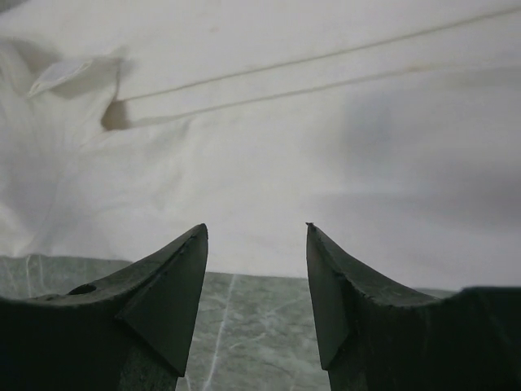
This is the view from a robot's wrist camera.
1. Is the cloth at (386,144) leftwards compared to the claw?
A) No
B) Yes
A) No
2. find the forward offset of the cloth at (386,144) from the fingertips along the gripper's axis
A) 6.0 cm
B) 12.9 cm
A) 6.0 cm
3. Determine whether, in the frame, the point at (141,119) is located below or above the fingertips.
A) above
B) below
A) above
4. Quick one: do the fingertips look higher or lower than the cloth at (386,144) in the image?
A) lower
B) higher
A) lower
